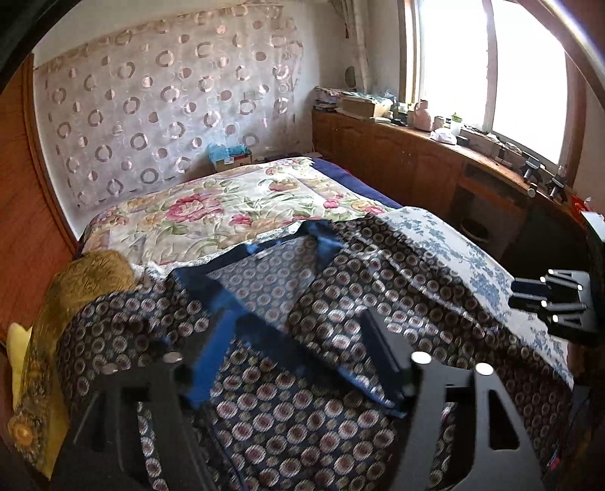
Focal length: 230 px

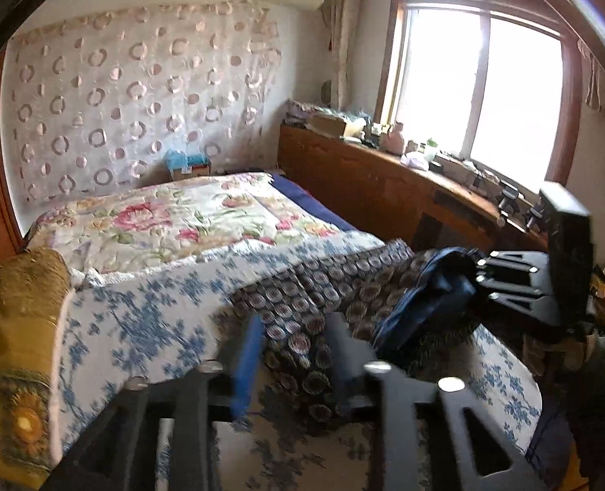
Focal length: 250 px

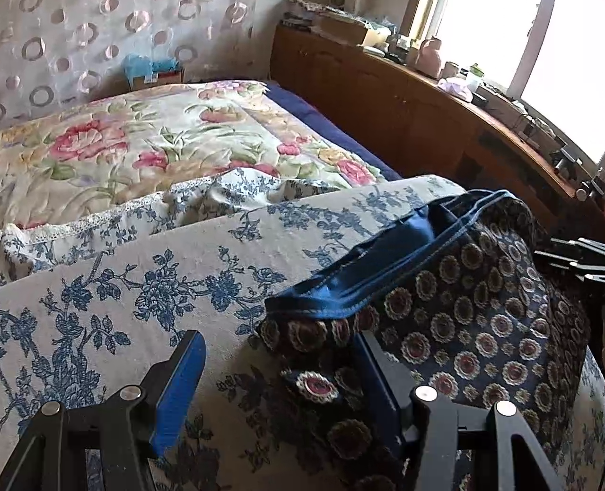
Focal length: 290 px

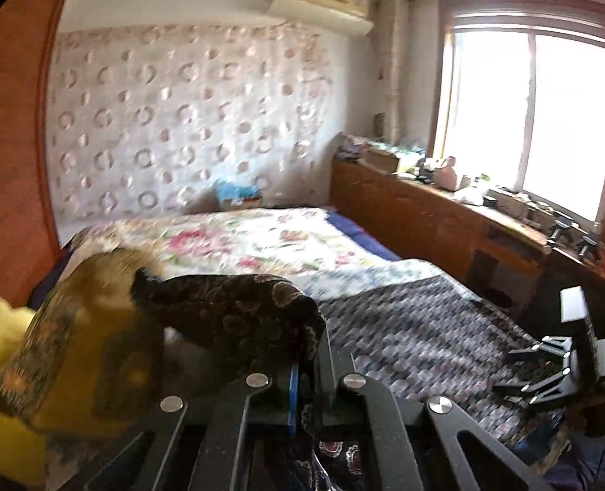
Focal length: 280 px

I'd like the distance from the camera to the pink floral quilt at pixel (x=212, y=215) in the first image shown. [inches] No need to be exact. Roughly 35 inches.
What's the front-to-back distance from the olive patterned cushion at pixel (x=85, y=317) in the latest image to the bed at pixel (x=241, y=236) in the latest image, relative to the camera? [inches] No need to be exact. Roughly 38 inches.
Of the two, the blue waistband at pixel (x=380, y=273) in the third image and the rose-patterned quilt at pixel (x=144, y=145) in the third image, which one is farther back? The rose-patterned quilt.
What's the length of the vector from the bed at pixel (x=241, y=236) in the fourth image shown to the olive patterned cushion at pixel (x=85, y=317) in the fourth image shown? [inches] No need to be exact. Roughly 39 inches.
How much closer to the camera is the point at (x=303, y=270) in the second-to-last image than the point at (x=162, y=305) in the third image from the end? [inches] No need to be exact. 3 inches.
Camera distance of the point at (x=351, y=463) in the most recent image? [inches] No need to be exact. Roughly 7 inches.
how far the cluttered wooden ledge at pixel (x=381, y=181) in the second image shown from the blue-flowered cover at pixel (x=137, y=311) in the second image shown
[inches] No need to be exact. Roughly 58 inches.
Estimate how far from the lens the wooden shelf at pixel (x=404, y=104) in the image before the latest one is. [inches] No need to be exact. Roughly 48 inches.
